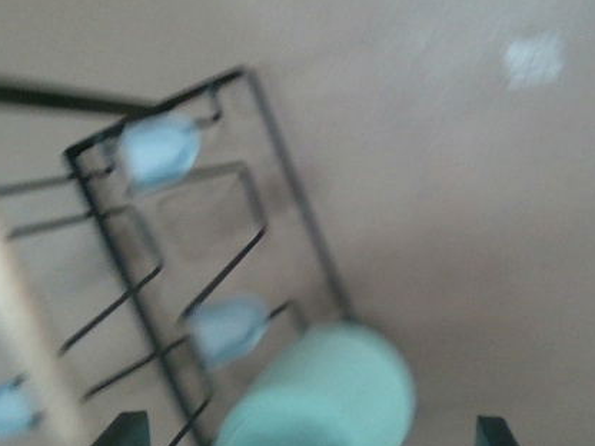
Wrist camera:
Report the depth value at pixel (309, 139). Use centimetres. About 33.5 cm.
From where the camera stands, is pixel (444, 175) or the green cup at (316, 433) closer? The green cup at (316, 433).
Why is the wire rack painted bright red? It isn't red; it's black.
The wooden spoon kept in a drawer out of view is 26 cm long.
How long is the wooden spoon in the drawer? 26 cm
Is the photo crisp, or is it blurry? It's blurry.
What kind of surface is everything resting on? Everything is on a plain, pale greyish-beige surface.
